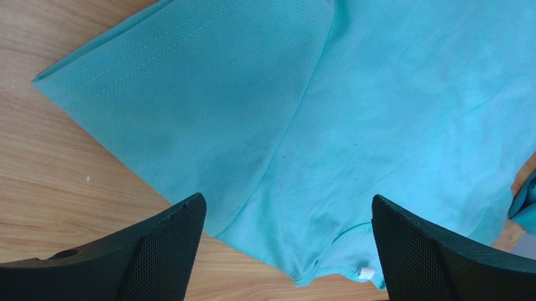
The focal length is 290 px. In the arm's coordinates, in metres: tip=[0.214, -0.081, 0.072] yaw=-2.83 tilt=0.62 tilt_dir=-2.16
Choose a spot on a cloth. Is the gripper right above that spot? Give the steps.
Cloth: at (286, 106)
Where the gripper would land: (242, 149)
Error right in the image: about 0.034 m
Error up in the image: about 0.027 m
Image right, in the arm's axes = (cos(yaw), sin(yaw)) = (cos(-2.83), sin(-2.83)) = (-0.952, -0.307)
Image up, in the arm's axes = (-sin(yaw), cos(yaw)) = (0.307, -0.952)
Move = error right * image right + error up * image up = 0.034 * (-0.952, -0.307) + 0.027 * (0.307, -0.952) = (-0.024, -0.036) m
Goal = tip + move = (0.214, -0.081) + (-0.024, -0.036) = (0.190, -0.117) m
Length of the move = sqrt((-0.024)^2 + (-0.036)^2) = 0.043 m
Lined up (within 0.02 m)? 0.043 >= 0.02, so no
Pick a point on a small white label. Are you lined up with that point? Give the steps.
Small white label: at (367, 272)
Where the gripper would land: (242, 149)
Error right in the image: about 0.142 m
Error up in the image: about -0.195 m
Image right, in the arm's axes = (cos(yaw), sin(yaw)) = (cos(-2.83), sin(-2.83)) = (-0.952, -0.307)
Image up, in the arm's axes = (-sin(yaw), cos(yaw)) = (0.307, -0.952)
Move = error right * image right + error up * image up = 0.142 * (-0.952, -0.307) + (-0.195) * (0.307, -0.952) = (-0.195, 0.142) m
Goal = tip + move = (0.214, -0.081) + (-0.195, 0.142) = (0.019, 0.061) m
Length of the move = sqrt((-0.195)^2 + 0.142^2) = 0.241 m
Lined up (within 0.02 m)? 0.241 >= 0.02, so no
